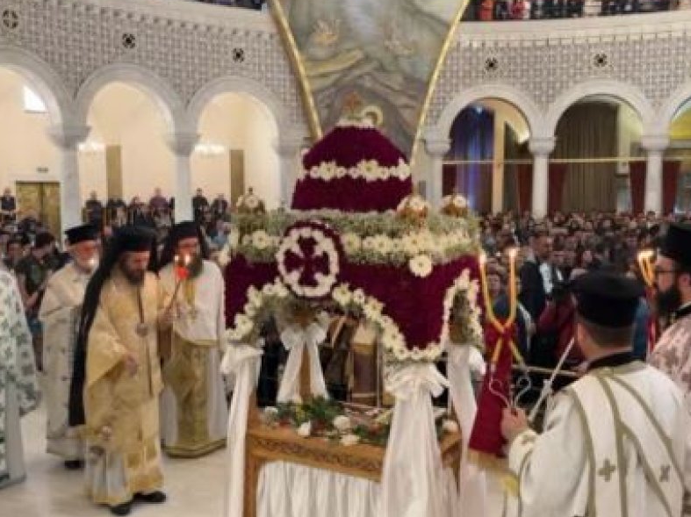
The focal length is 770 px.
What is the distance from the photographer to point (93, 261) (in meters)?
5.77

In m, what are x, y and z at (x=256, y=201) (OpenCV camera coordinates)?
(-0.45, -0.29, 3.87)

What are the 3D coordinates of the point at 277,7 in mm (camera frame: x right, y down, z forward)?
(-1479, -5493, 16772)

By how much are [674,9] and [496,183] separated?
22.2 ft

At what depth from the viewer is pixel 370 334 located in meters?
6.16

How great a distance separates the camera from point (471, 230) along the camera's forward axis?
151 inches

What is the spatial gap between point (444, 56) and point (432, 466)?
15.5 m

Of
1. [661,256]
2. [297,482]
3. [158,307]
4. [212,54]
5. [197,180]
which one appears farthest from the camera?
[197,180]

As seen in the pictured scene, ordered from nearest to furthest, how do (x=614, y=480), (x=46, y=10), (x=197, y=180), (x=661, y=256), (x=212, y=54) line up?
(x=614, y=480)
(x=661, y=256)
(x=46, y=10)
(x=212, y=54)
(x=197, y=180)

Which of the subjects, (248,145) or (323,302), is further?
(248,145)

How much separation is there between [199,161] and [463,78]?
26.4ft

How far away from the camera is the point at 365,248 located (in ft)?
11.2

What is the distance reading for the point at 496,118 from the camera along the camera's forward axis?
2169 cm

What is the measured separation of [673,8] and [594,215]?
4.97 meters

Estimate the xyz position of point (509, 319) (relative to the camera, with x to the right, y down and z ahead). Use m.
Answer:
(0.64, 0.24, 3.00)

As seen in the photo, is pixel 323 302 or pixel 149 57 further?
pixel 149 57

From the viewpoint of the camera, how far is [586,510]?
95.2 inches

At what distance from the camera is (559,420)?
7.96 ft

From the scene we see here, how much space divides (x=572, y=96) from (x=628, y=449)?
1647 centimetres

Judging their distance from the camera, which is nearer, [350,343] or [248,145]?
[350,343]

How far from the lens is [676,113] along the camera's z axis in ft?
56.9

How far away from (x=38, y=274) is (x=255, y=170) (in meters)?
14.8

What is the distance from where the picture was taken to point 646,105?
56.5ft
